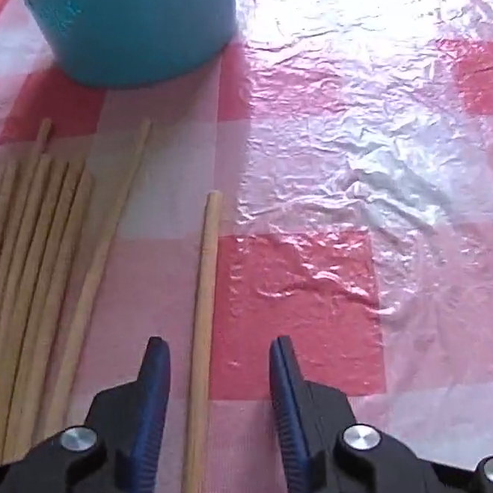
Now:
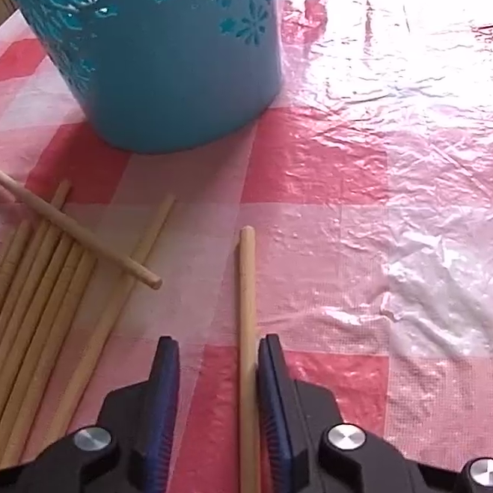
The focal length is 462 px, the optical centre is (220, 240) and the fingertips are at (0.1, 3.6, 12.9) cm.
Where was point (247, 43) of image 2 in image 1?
out of view
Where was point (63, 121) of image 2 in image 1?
[31, 69]
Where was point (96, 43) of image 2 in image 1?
out of view
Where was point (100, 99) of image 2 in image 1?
[76, 41]
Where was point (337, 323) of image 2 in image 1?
[320, 208]
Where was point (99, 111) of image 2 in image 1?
[74, 53]
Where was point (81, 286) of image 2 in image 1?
[84, 201]
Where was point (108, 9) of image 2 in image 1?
out of view
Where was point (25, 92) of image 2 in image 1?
out of view
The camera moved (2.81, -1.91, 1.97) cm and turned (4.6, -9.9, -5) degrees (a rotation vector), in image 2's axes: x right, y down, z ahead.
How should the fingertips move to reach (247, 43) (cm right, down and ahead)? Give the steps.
Same point in image 1: out of view, so can't triangulate
Estimated depth ≈ 16.1 cm
Right of the camera ≈ 1.0 cm
Down from the camera ≈ -7.4 cm
Offset = (right, down, depth) - fingertips = (1.0, -7.4, 16.1) - (0.1, 3.6, 12.9) = (0.9, -11.0, 3.2) cm
If I closed now, would that point be between the fingertips? no
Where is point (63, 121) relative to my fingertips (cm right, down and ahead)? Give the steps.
Same point in image 1: (31, 69)
Lens distortion: too large to triangulate
Estimated depth ≈ 23.3 cm
Right of the camera ≈ -8.5 cm
Down from the camera ≈ -6.4 cm
Offset = (right, down, depth) - fingertips = (-8.5, -6.4, 23.3) - (0.1, 3.6, 12.9) = (-8.6, -10.0, 10.4) cm
If I closed now, would that point be between the fingertips? no
